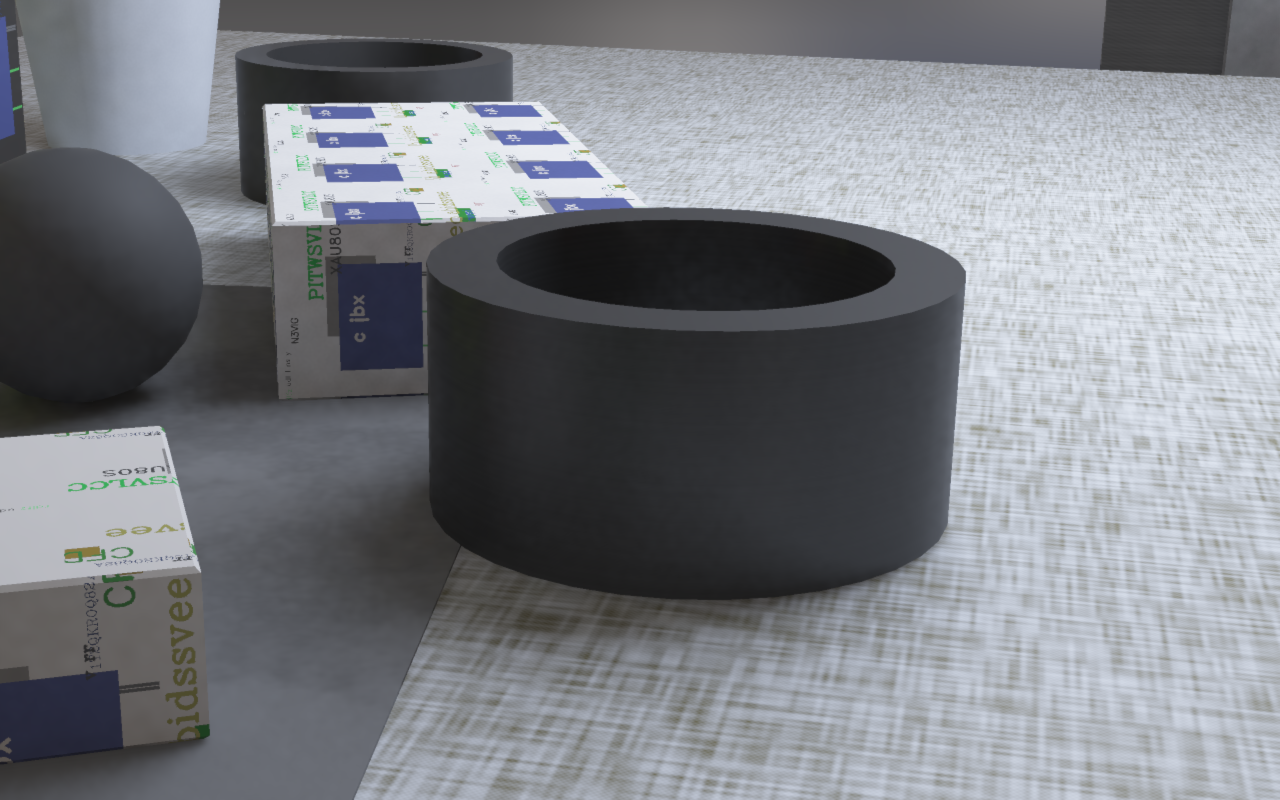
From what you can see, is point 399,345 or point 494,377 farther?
point 399,345

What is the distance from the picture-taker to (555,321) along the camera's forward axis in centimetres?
31.0

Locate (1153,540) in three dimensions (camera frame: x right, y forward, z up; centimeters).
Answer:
(9.8, 35.1, -2.7)

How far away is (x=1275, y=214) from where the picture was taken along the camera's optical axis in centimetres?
65.6

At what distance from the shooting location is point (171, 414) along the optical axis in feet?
1.35

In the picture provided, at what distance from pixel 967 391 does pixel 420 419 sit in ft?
0.43

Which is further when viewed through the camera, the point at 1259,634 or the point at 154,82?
the point at 154,82

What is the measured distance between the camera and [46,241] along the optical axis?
15.17 inches

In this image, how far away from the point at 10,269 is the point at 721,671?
0.606 feet

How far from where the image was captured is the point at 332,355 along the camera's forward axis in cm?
42.0

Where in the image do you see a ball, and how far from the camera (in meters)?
[91,275], 0.388 meters

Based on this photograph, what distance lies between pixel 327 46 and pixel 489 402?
1.292ft

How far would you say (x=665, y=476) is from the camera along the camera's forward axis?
312 millimetres

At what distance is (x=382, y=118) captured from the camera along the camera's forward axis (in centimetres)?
55.2

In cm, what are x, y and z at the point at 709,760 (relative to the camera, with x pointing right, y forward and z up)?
(1.0, 26.5, -5.2)

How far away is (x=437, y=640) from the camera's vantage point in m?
0.30

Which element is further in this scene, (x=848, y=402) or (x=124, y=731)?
(x=848, y=402)

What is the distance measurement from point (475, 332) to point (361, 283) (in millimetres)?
100
